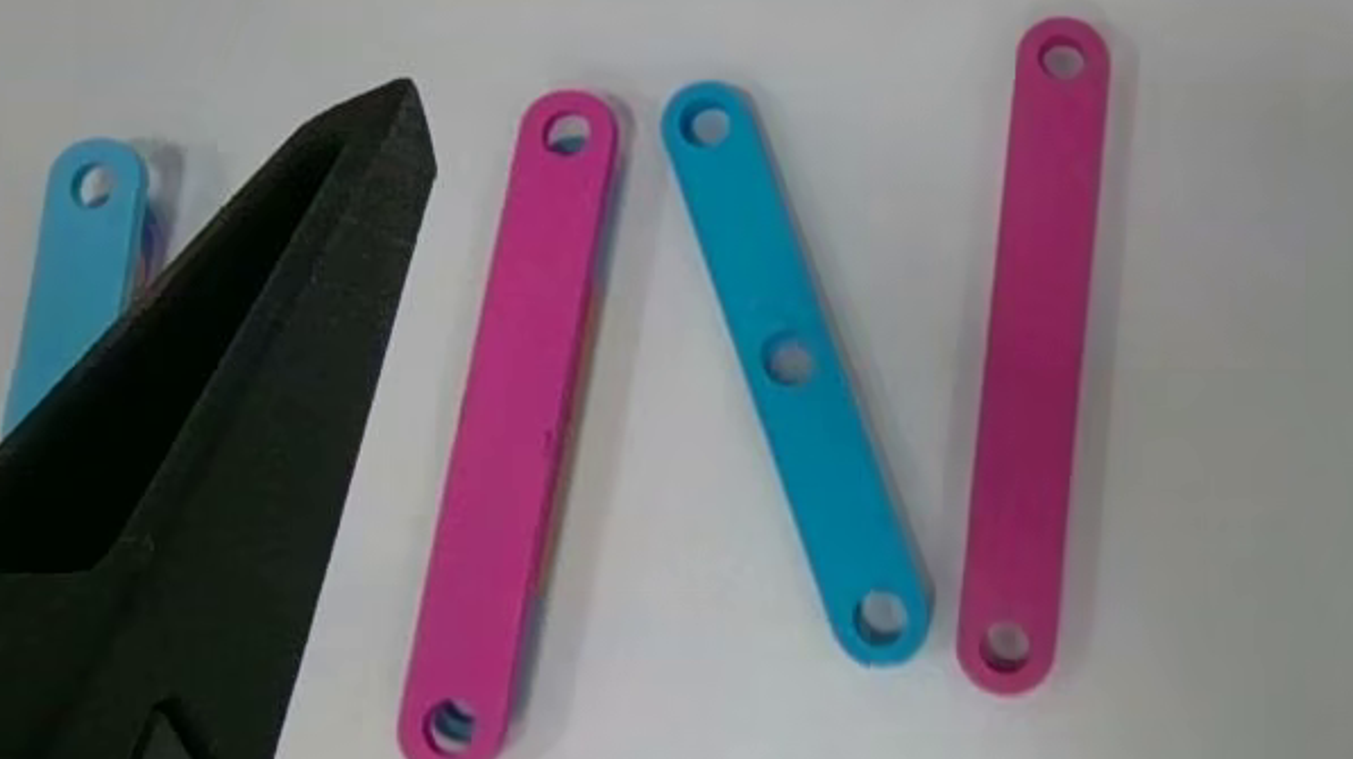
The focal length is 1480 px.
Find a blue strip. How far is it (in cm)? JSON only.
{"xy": [855, 540], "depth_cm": 26.6}
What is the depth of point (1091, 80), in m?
0.286
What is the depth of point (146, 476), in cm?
9.0
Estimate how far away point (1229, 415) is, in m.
0.271
